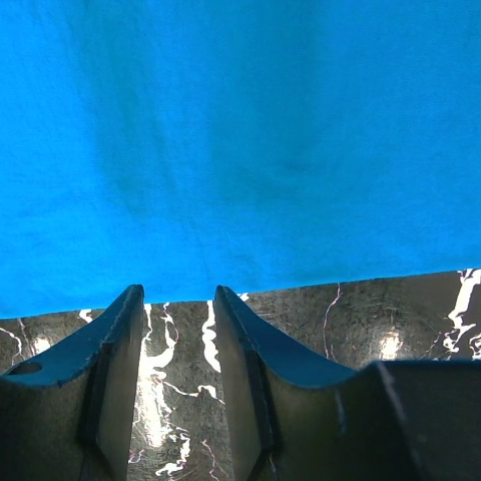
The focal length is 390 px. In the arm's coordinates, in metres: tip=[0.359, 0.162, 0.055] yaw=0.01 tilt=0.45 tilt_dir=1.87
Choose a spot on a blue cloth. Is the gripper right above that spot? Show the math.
Blue cloth: at (61, 152)
Spot straight below the gripper: (190, 247)
Error right in the image ≈ -0.056 m
Error up in the image ≈ 0.045 m
Image right, in the arm's axes = (cos(yaw), sin(yaw)) = (cos(0.01), sin(0.01)) = (1.000, 0.010)
Image up, in the arm's axes = (-sin(yaw), cos(yaw)) = (-0.010, 1.000)
Move = error right × image right + error up × image up = -0.056 × (1.000, 0.010) + 0.045 × (-0.010, 1.000) = (-0.056, 0.044) m
Target = tip + move = (0.359, 0.162) + (-0.056, 0.044) = (0.303, 0.206) m
Distance to move = √((-0.056)² + 0.044²) = 0.071 m
Lined up (within 0.02 m)? 0.071 ≥ 0.02, so no
